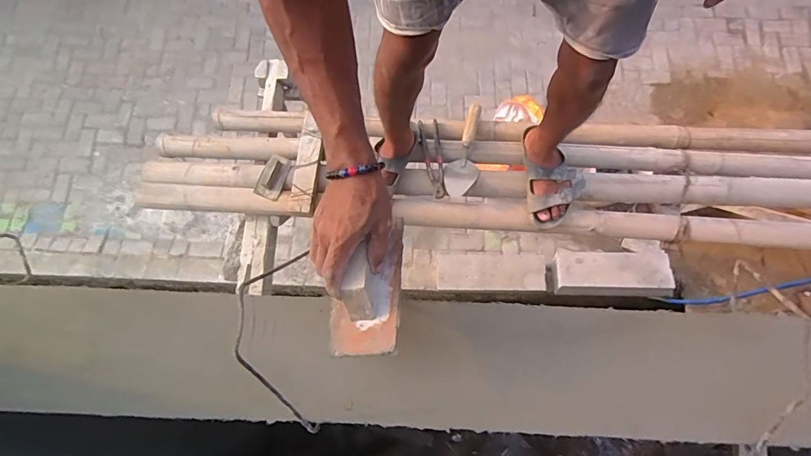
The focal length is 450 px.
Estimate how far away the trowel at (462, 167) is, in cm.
114.6
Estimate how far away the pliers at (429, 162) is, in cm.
114.8
